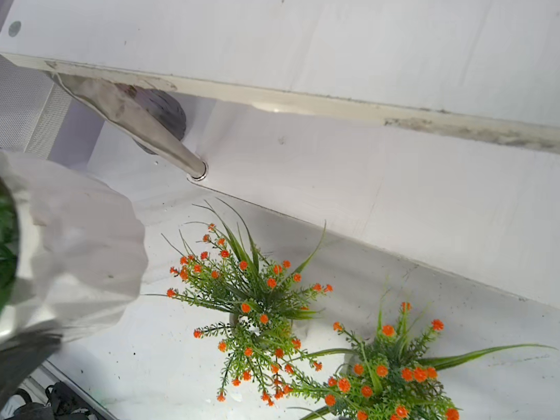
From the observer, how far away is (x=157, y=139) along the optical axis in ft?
1.41

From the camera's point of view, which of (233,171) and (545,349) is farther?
(233,171)

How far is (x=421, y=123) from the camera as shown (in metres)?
0.15

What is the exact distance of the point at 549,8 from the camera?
5.48 inches

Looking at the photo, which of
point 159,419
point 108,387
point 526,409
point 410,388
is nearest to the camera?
point 410,388

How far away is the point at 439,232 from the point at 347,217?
0.10 m

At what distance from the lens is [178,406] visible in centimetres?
48.1

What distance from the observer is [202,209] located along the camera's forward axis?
0.57m

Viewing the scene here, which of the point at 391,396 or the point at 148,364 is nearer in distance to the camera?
the point at 391,396

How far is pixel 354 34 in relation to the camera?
0.528 ft

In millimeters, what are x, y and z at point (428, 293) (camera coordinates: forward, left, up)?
(441, -173, -96)

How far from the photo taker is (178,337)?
0.52m

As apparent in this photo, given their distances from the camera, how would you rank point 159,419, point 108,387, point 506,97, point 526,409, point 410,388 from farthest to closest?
point 108,387 > point 159,419 > point 526,409 > point 410,388 > point 506,97

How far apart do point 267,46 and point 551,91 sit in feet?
0.36

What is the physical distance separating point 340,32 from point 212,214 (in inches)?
17.03

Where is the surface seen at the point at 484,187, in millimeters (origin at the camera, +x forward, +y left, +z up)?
(398, -207, 18)

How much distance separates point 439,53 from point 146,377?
21.47 inches

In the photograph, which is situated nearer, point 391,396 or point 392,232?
point 391,396

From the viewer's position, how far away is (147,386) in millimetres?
505

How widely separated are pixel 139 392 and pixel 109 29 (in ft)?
1.60

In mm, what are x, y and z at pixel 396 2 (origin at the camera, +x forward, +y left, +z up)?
(159, -46, 78)

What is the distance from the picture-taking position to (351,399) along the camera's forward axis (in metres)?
0.28

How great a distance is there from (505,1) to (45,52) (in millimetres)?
268
